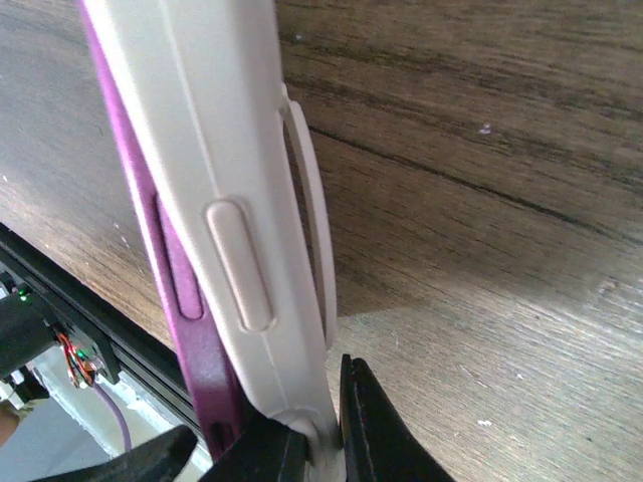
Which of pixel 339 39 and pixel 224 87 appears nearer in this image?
pixel 224 87

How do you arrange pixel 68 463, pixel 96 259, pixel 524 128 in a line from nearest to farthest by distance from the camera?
1. pixel 524 128
2. pixel 96 259
3. pixel 68 463

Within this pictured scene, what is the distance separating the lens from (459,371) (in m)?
0.115

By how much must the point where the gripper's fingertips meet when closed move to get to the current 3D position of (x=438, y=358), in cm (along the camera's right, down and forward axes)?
(3.4, 0.1, 2.2)

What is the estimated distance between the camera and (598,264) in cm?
7.8

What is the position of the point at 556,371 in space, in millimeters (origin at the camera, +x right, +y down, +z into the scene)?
(58, 32, 96)

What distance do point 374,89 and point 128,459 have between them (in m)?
0.106

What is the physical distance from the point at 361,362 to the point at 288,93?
6.8 cm

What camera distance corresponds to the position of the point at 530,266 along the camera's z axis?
0.284 ft

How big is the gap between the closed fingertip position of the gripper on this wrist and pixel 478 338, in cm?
4.3

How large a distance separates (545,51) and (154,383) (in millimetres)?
330

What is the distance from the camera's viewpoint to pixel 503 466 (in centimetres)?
12.4

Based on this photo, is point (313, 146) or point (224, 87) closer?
point (224, 87)

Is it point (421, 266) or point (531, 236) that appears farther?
point (421, 266)

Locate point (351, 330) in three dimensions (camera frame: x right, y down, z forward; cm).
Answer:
(1.1, 3.1, 13.5)

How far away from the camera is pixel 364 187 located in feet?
0.334

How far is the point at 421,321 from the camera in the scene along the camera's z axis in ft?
0.373

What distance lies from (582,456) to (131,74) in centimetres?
13.3

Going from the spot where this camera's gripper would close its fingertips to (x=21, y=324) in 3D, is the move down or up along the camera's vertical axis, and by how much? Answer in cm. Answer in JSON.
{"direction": "down", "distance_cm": 3.9}

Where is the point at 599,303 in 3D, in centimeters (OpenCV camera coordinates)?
(5.9, 1.3, 8.2)

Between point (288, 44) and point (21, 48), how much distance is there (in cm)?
14.8

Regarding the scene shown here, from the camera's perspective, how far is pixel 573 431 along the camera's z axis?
10.2cm

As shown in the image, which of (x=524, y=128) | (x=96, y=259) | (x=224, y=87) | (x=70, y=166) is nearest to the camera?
(x=224, y=87)

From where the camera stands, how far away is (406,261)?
0.347 feet

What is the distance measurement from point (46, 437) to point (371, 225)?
352.8cm

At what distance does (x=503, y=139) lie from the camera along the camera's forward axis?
7.7 cm

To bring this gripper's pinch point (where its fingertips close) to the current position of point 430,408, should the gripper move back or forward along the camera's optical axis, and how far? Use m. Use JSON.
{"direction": "forward", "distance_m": 0.036}
